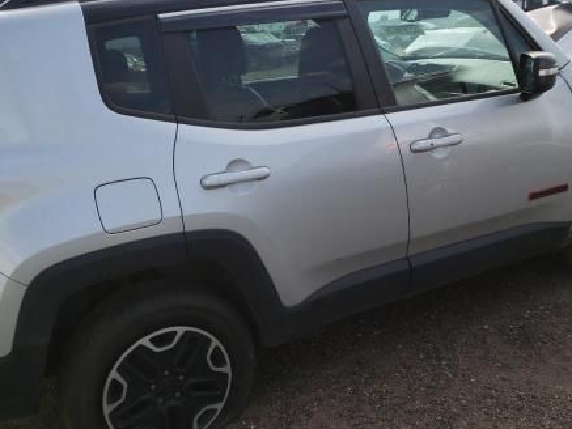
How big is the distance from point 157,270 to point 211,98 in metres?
0.69

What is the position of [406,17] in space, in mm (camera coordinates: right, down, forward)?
(571, -933, 3045)

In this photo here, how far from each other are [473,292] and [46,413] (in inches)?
94.8

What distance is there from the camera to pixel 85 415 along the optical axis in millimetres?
2337

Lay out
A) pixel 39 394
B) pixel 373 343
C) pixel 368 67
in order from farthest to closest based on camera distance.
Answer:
1. pixel 373 343
2. pixel 368 67
3. pixel 39 394

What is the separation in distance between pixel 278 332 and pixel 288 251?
363 mm

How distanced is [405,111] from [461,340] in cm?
124

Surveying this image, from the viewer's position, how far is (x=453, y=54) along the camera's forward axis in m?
3.18

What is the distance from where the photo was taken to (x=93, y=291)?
2.38m

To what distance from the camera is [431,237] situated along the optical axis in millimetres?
2950

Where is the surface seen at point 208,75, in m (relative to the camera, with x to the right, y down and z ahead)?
(-0.30, -0.54, 2.48)

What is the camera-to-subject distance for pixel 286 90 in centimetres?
264

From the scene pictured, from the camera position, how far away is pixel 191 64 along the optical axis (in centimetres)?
245

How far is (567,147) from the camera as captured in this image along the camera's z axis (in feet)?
10.7

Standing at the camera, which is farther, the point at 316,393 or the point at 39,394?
the point at 316,393

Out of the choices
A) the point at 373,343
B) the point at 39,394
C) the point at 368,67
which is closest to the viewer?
the point at 39,394

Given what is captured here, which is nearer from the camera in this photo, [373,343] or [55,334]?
[55,334]

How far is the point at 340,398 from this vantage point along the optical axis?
2882mm

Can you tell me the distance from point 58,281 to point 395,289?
58.6 inches

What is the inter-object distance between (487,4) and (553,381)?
186 centimetres

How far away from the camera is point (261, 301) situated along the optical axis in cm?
257

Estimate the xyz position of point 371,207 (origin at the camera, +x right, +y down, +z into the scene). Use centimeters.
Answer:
(36, -3, 269)

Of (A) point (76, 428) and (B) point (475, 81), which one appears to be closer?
(A) point (76, 428)
